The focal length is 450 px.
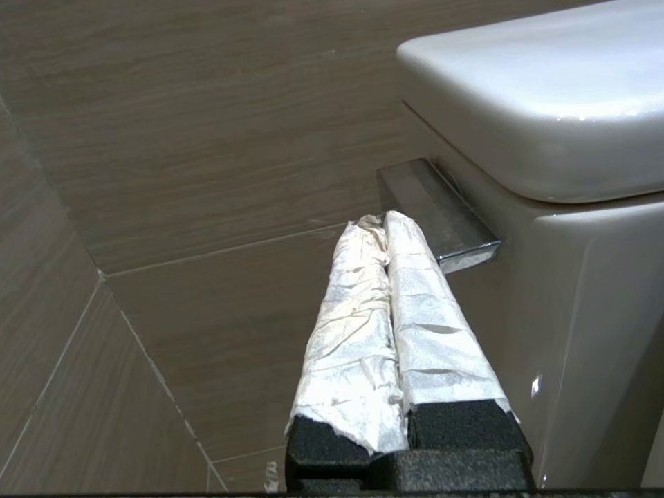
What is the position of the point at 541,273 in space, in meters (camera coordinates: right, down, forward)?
(0.073, 0.009, 0.155)

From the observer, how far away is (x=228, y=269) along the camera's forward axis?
434 millimetres

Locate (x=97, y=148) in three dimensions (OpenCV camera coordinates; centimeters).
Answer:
(-18.6, -8.0, 35.9)

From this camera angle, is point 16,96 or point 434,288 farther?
point 16,96

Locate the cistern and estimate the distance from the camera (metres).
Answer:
(621, 290), 0.145 metres

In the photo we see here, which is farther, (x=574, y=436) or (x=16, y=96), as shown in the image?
(x=16, y=96)

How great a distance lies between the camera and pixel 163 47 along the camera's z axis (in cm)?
32.8

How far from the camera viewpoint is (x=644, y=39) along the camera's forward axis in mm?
178

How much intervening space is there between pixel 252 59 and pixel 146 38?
0.245ft

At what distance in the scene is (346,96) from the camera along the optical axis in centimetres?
36.4

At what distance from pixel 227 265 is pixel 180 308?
2.74 inches

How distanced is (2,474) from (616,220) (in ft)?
1.076

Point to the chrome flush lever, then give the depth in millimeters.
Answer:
(441,217), 180 millimeters

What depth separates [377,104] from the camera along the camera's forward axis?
1.220 feet

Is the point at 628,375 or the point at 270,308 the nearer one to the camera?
the point at 628,375

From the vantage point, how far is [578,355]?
0.529ft

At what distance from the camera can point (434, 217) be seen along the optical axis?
0.594 feet

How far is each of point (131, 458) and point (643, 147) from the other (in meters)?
0.432

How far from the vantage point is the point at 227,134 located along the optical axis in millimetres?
368
